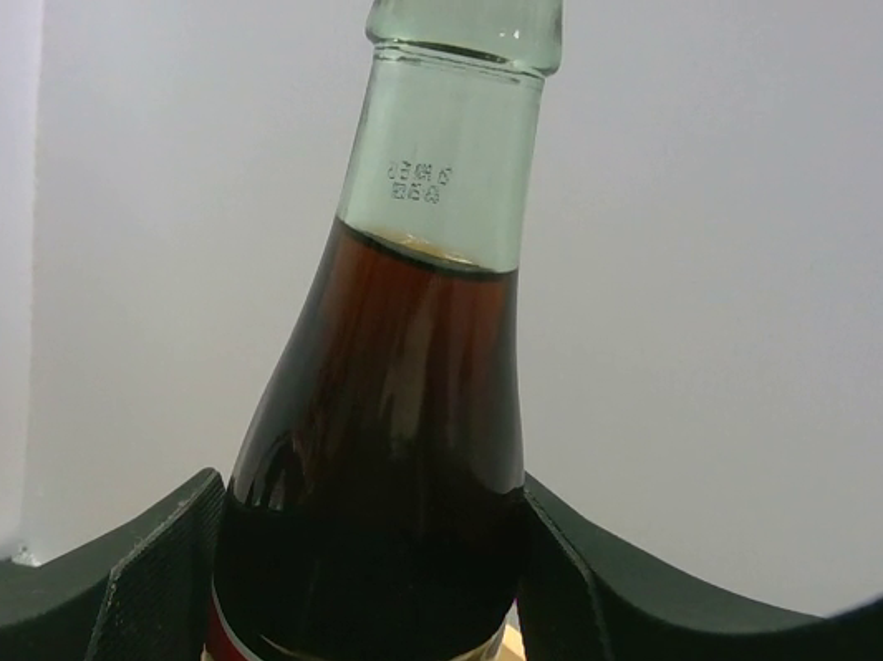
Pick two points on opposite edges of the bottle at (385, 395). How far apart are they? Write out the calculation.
Actual span ≈ 4.3 cm
Edge pixels: (271, 381), (519, 413)
Span in the image = √((519 - 271)² + (413 - 381)²) = 250 px
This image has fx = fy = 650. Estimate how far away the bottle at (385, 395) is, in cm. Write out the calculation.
Depth = focal length · actual span / span in the image = 650 · 4.3 / 250 = 11.2 cm
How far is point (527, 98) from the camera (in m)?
0.092
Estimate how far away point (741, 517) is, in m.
0.380
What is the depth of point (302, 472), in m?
0.104
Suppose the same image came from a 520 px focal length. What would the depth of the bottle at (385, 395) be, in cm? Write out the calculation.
Depth = focal length · actual span / span in the image = 520 · 4.3 / 250 = 8.9 cm
